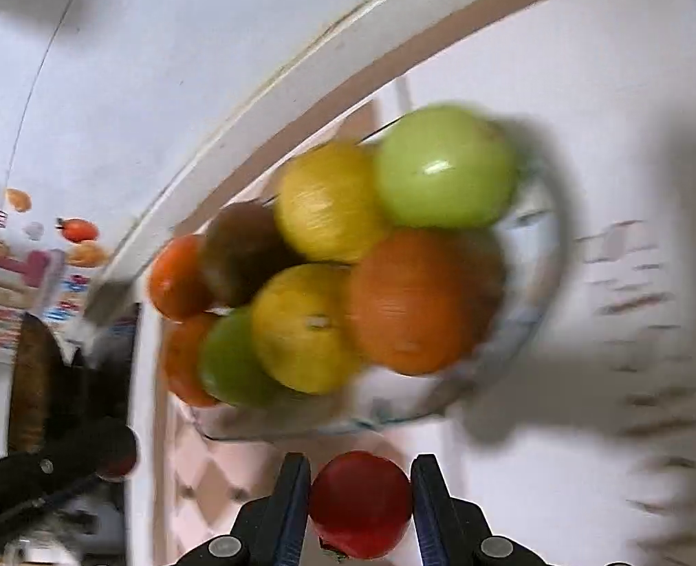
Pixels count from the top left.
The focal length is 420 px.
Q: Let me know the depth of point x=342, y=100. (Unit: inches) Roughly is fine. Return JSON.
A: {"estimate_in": 13}
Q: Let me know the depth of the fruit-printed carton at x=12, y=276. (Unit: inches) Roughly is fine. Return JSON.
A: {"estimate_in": 22}
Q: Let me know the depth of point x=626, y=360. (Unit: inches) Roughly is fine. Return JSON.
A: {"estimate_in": 5}
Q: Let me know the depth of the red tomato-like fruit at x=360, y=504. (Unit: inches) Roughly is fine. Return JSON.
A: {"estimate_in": 4}
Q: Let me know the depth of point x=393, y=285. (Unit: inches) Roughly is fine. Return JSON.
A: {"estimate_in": 6}
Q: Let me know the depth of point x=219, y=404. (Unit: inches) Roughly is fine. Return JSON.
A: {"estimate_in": 11}
